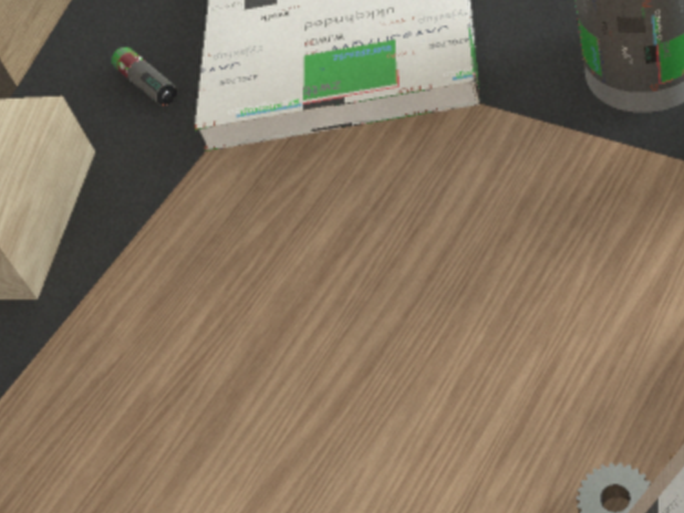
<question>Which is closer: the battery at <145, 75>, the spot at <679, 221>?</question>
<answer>The spot at <679, 221>, by the look of it.</answer>
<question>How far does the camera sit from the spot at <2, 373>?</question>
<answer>64.2 cm, roughly.</answer>
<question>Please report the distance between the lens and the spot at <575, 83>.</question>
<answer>Looks like 66.7 cm.</answer>
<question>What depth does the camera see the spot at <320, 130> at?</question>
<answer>I'd estimate 68.7 cm.</answer>
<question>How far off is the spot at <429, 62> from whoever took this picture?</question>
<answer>Depth: 67.4 cm.</answer>
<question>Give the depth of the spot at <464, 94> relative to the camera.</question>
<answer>It's 66.7 cm away.</answer>
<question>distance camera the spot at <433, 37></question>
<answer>The spot at <433, 37> sits about 68.5 cm away.</answer>
